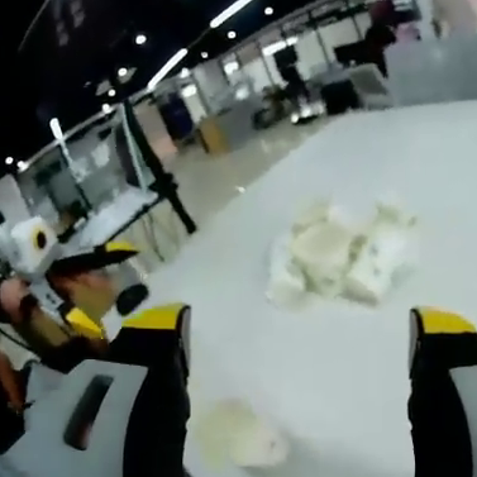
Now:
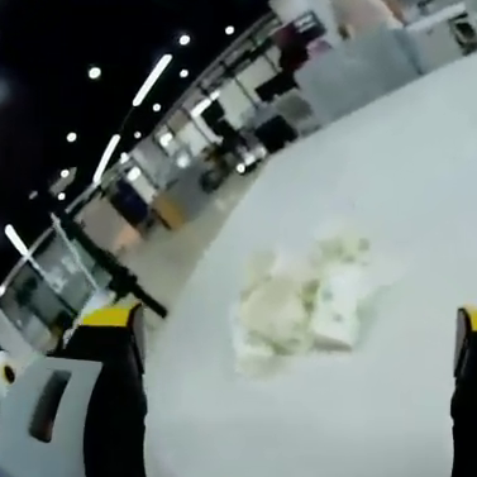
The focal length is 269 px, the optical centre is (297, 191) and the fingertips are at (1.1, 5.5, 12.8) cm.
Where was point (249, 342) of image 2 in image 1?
[290, 270]
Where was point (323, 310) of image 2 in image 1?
[366, 262]
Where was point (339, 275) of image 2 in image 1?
[387, 238]
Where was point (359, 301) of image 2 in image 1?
[397, 266]
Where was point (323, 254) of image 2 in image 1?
[378, 216]
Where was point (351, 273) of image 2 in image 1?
[396, 240]
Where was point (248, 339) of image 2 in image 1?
[289, 267]
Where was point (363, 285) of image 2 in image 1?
[402, 253]
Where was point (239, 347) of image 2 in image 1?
[277, 272]
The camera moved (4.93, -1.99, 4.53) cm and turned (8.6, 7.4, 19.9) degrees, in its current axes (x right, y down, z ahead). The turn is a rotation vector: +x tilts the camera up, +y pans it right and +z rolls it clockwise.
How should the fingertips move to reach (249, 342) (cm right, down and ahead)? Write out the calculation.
Match in image 1: (290, 270)
Lens distortion: too large to triangulate
Estimated depth ~ 28.9 cm
Right of the camera ~ -5.9 cm
Down from the camera ~ 18.4 cm
Offset = (right, down, depth) - fingertips = (-5.9, 18.4, 28.9) - (1.1, 5.5, 12.8) = (-7.0, 12.9, 16.1) cm
Between the fingers? no
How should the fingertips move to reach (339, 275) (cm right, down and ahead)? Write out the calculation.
Match in image 1: (387, 238)
Lens distortion: too large to triangulate
Estimated depth ~ 28.0 cm
Right of the camera ~ 4.6 cm
Down from the camera ~ 9.1 cm
Offset = (right, down, depth) - fingertips = (4.6, 9.1, 28.0) - (1.1, 5.5, 12.8) = (3.5, 3.6, 15.2) cm
Between the fingers? no
